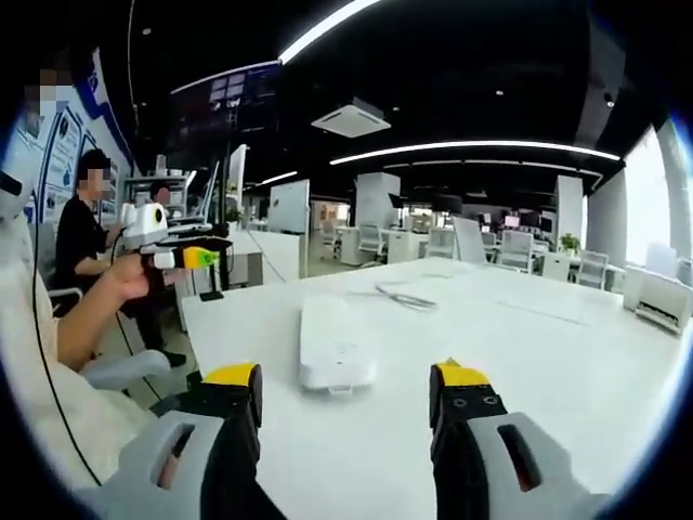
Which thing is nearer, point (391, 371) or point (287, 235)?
point (391, 371)

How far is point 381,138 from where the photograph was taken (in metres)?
4.05

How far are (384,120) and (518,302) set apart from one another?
337.6 cm

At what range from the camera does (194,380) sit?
914mm

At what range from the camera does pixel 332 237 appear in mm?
5074

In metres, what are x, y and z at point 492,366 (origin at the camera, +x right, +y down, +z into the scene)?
(0.185, 0.131, 0.224)

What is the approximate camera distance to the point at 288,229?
258.8 centimetres

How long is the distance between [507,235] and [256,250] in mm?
2965

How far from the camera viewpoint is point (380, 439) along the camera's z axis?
138mm

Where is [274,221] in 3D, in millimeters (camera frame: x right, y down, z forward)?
(-937, -552, 2851)

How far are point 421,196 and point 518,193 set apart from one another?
8.804ft

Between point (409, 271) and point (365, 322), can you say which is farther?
point (409, 271)

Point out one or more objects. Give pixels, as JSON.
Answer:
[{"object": "cable", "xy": [404, 298]}]

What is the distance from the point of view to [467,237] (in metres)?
1.38

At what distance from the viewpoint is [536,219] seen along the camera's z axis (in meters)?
4.13

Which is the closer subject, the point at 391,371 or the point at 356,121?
the point at 391,371

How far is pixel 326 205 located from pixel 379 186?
145.6 cm

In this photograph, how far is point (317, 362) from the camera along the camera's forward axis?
190 millimetres
